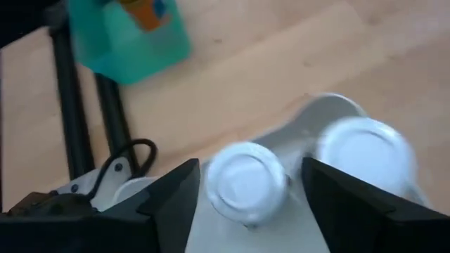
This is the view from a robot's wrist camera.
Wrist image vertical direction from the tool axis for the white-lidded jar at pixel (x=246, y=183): down
